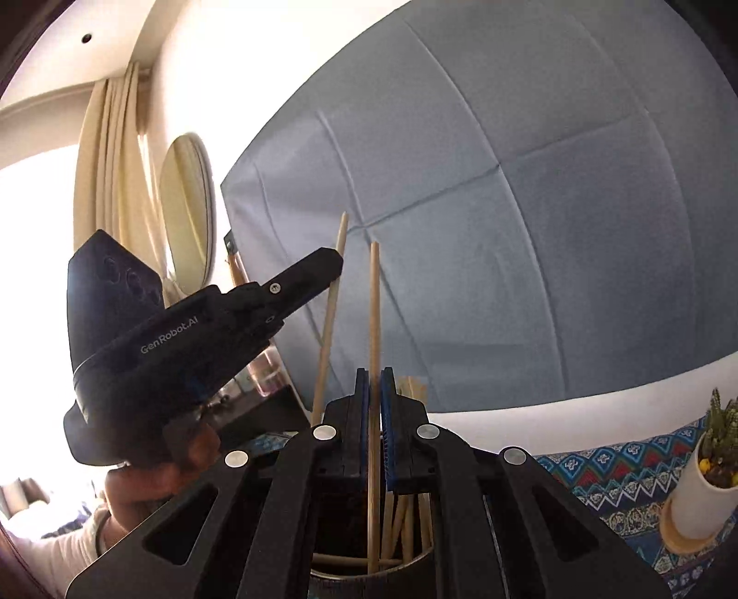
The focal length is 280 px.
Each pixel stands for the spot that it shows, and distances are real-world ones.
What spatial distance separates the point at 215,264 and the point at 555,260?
32.42 inches

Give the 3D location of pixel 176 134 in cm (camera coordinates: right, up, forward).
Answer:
(-72.6, 65.2, 74.2)

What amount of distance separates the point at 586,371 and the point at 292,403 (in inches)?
24.84

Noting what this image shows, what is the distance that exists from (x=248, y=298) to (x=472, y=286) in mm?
283

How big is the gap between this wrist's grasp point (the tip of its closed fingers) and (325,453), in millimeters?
60

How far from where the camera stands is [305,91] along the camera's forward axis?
15.01 inches

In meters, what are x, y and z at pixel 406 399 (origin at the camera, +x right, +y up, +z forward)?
(0.014, -0.034, 0.099)

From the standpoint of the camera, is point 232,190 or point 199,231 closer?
point 232,190

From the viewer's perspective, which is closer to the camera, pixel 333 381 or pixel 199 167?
pixel 333 381

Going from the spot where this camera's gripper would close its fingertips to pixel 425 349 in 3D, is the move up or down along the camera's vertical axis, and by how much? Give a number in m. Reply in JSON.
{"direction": "down", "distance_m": 0.025}

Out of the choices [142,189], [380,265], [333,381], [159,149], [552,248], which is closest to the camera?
[552,248]

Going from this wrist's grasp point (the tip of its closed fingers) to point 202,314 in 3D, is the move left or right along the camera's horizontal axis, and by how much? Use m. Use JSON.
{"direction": "left", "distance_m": 0.065}

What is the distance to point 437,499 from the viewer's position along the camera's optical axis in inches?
2.23

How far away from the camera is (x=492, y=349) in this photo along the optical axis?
0.341 metres

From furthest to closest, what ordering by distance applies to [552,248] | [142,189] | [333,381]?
[142,189] > [333,381] > [552,248]

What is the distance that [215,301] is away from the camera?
0.328ft

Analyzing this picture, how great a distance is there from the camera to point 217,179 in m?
0.623

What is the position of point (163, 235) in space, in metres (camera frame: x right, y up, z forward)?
(-0.956, 0.335, 1.049)

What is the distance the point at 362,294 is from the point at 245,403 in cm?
45.1

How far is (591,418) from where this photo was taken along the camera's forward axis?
0.266 metres

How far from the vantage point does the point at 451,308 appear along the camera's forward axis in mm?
358

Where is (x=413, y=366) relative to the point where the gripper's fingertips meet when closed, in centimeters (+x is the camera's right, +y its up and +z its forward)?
(6.9, -5.5, 29.7)

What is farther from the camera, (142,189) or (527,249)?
(142,189)

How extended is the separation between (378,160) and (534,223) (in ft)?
0.721

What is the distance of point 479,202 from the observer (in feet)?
0.965

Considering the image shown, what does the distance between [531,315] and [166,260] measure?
137.0cm

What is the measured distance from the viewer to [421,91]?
282 mm
